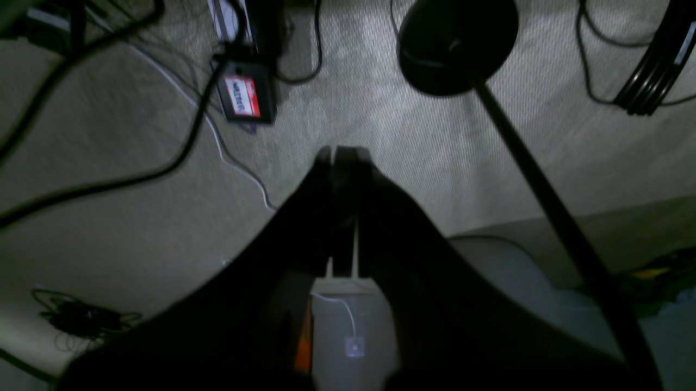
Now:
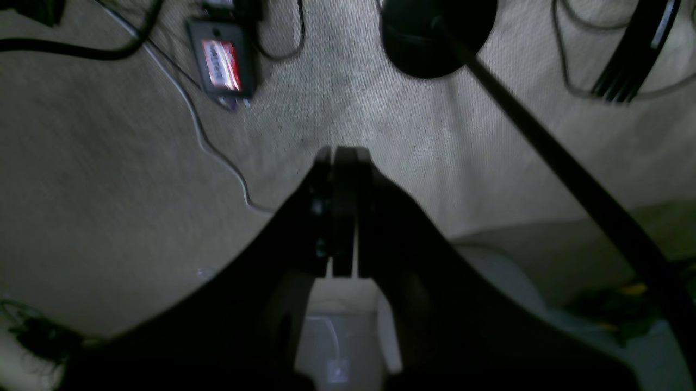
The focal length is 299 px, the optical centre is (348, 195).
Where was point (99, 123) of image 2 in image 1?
[126, 140]
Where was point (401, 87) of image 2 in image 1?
[417, 102]
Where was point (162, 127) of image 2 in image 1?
[185, 142]
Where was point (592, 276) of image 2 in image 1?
[602, 263]
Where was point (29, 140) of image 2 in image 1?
[62, 156]
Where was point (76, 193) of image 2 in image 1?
[109, 199]
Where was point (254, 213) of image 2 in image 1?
[274, 213]
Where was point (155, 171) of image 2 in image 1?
[180, 180]
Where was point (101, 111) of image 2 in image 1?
[128, 130]
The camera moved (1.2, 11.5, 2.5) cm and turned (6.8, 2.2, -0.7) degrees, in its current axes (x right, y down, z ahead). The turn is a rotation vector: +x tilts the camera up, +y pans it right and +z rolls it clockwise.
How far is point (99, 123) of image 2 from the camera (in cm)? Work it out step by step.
Match in image 1: (126, 140)
Lens distortion: small
Corrected for the turn = (126, 140) rotated by (-6.8, -2.2, 0.7) degrees = (112, 172)
Parallax in y = 172 - 123 = 49 px
Pixels from centre = 172 - 195 = -23 px
Depth = (focal length · move down - pixels from centre · move ahead) / parallax = (299 · 11.5 - (-23) · 2.5) / 49 = (3438.5 - (-57.5)) / 49 = 3496 / 49 = 71.3 cm
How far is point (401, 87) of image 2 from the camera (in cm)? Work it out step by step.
Match in image 1: (417, 102)
Lens distortion: small
Corrected for the turn = (417, 102) rotated by (-6.8, -2.2, 0.7) degrees = (404, 141)
Parallax in y = 141 - 87 = 54 px
Pixels from centre = 141 - 195 = -54 px
Depth = (focal length · move down - pixels from centre · move ahead) / parallax = (299 · 11.5 - (-54) · 2.5) / 54 = (3438.5 - (-135)) / 54 = 3573.5 / 54 = 66.2 cm
